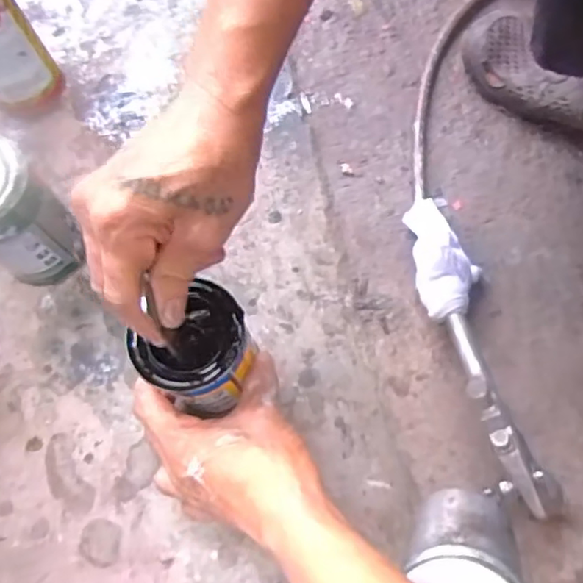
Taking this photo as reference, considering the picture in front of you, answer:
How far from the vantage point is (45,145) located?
57.0 cm

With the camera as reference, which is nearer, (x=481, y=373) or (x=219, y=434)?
(x=219, y=434)

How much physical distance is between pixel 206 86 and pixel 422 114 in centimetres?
32.4

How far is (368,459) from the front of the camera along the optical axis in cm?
47.9

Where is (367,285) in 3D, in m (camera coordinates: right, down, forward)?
(0.069, -0.006, 0.525)

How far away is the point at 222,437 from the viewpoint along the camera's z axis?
0.38 metres

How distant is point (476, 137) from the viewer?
574mm

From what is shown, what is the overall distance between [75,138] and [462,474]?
0.46 metres

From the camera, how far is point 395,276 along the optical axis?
52.9cm

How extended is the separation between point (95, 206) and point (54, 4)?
0.45 metres

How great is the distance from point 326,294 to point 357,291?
0.094 ft

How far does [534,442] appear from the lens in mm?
490

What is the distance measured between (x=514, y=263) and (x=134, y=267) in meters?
0.37

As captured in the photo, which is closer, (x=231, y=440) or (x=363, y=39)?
(x=231, y=440)

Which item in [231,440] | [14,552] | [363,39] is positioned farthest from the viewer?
[363,39]

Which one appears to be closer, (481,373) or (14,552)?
(481,373)

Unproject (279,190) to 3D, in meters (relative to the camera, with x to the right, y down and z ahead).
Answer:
(-0.011, -0.095, 0.547)

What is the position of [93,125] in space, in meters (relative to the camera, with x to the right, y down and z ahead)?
(-0.191, -0.162, 0.575)

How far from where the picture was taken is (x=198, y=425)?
1.280ft

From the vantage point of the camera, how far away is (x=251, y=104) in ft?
0.97

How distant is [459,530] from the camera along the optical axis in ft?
1.18

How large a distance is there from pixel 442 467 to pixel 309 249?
21.5 centimetres

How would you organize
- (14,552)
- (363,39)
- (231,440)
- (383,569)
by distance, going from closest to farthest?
(383,569) < (231,440) < (14,552) < (363,39)
